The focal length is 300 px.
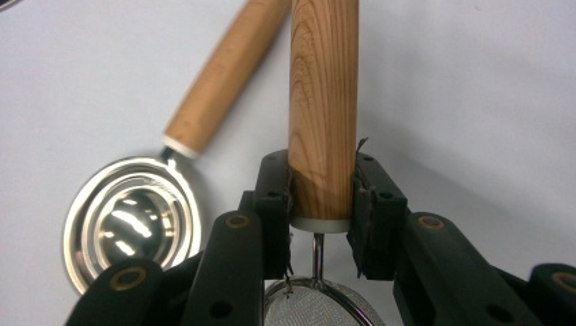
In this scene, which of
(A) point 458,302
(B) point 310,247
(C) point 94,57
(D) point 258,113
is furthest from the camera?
(C) point 94,57

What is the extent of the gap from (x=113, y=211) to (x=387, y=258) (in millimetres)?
133

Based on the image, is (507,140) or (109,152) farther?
(109,152)

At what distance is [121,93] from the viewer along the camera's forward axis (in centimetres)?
16.7

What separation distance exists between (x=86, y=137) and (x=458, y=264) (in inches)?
7.38

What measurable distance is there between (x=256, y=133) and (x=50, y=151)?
12.3 cm

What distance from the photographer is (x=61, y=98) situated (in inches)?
6.84

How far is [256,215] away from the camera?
0.245 feet

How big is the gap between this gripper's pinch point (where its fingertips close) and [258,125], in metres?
0.052

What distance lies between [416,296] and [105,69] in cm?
19.1

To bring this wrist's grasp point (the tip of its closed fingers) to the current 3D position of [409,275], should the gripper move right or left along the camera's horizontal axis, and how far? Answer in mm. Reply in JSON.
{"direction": "right", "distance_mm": 21}

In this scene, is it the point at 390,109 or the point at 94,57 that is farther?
the point at 94,57

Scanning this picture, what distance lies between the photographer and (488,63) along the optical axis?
13.6 cm

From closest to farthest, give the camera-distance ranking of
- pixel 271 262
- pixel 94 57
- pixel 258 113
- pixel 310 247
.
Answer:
pixel 271 262
pixel 310 247
pixel 258 113
pixel 94 57

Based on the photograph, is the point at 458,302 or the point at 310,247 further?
the point at 310,247

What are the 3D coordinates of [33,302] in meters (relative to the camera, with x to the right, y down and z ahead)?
(-0.137, 0.075, 0.158)

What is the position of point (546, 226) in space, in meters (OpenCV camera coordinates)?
(0.109, 0.027, 0.124)

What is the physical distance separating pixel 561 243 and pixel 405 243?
0.100 metres

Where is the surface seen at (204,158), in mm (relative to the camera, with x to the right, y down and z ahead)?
(-43, -2, 152)

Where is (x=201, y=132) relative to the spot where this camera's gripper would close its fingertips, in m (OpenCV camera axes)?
(-0.049, -0.021, 0.025)

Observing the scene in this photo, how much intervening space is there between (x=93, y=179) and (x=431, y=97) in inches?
6.77

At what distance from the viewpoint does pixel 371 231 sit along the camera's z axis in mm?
77

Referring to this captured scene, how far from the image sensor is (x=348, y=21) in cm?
8.8

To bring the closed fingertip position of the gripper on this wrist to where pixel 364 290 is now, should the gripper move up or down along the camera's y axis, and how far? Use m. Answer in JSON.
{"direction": "down", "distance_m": 0.051}

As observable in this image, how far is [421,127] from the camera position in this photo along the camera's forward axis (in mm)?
137

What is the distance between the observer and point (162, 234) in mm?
140

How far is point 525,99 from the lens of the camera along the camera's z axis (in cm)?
13.2
